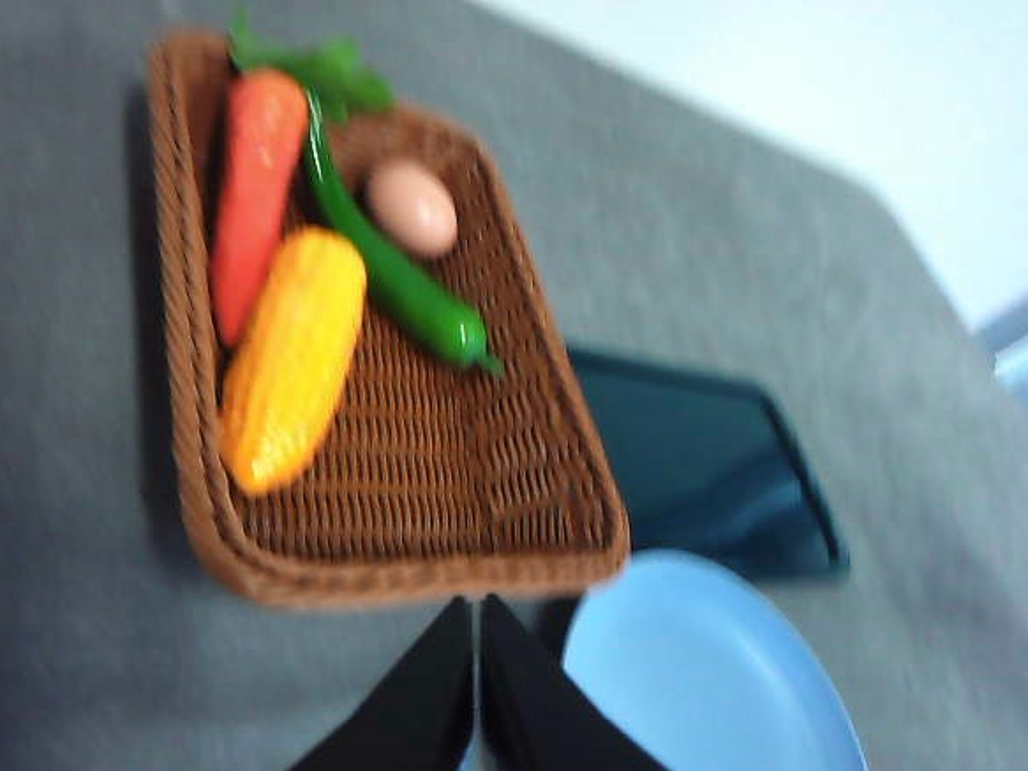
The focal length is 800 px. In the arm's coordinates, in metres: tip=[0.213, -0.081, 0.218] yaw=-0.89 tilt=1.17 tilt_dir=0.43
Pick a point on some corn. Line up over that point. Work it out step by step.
Corn: at (284, 378)
Where the gripper would land: below the image
Gap right in the image ~ -0.011 m
Gap up in the image ~ 0.171 m
Image right, in the arm's axes = (cos(yaw), sin(yaw)) = (cos(-0.89), sin(-0.89)) = (0.629, -0.777)
Image up, in the arm's axes = (-sin(yaw), cos(yaw)) = (0.777, 0.629)
Move = gap right * image right + gap up * image up = -0.011 * (0.629, -0.777) + 0.171 * (0.777, 0.629) = (0.126, 0.116) m
Target = tip + move = (0.213, -0.081) + (0.126, 0.116) = (0.339, 0.035) m
Distance to move = sqrt(0.126**2 + 0.116**2) = 0.171 m
Lined up already (within 0.02 m)? 0.171 >= 0.02, so no
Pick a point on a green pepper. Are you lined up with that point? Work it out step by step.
Green pepper: at (425, 309)
Where the gripper would land: below the image
Gap right in the image ~ 0.053 m
Gap up in the image ~ 0.263 m
Image right, in the arm's axes = (cos(yaw), sin(yaw)) = (cos(-0.89), sin(-0.89)) = (0.629, -0.777)
Image up, in the arm's axes = (-sin(yaw), cos(yaw)) = (0.777, 0.629)
Move = gap right * image right + gap up * image up = 0.053 * (0.629, -0.777) + 0.263 * (0.777, 0.629) = (0.238, 0.124) m
Target = tip + move = (0.213, -0.081) + (0.238, 0.124) = (0.451, 0.043) m
Distance to move = sqrt(0.238**2 + 0.124**2) = 0.268 m
Lined up (within 0.02 m)? 0.268 >= 0.02, so no
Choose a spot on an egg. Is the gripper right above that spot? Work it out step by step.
Egg: at (411, 203)
Where the gripper would land: below the image
Gap right in the image ~ 0.037 m
Gap up in the image ~ 0.334 m
Image right, in the arm's axes = (cos(yaw), sin(yaw)) = (cos(-0.89), sin(-0.89)) = (0.629, -0.777)
Image up, in the arm's axes = (-sin(yaw), cos(yaw)) = (0.777, 0.629)
Move = gap right * image right + gap up * image up = 0.037 * (0.629, -0.777) + 0.334 * (0.777, 0.629) = (0.283, 0.181) m
Target = tip + move = (0.213, -0.081) + (0.283, 0.181) = (0.496, 0.100) m
Distance to move = sqrt(0.283**2 + 0.181**2) = 0.336 m
Lined up (within 0.02 m)? 0.336 >= 0.02, so no
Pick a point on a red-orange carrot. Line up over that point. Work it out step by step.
Red-orange carrot: at (265, 122)
Where the gripper would land: below the image
Gap right in the image ~ -0.051 m
Gap up in the image ~ 0.306 m
Image right, in the arm's axes = (cos(yaw), sin(yaw)) = (cos(-0.89), sin(-0.89)) = (0.629, -0.777)
Image up, in the arm's axes = (-sin(yaw), cos(yaw)) = (0.777, 0.629)
Move = gap right * image right + gap up * image up = -0.051 * (0.629, -0.777) + 0.306 * (0.777, 0.629) = (0.206, 0.232) m
Target = tip + move = (0.213, -0.081) + (0.206, 0.232) = (0.419, 0.151) m
Distance to move = sqrt(0.206**2 + 0.232**2) = 0.310 m
Lined up already (within 0.02 m)? 0.310 >= 0.02, so no
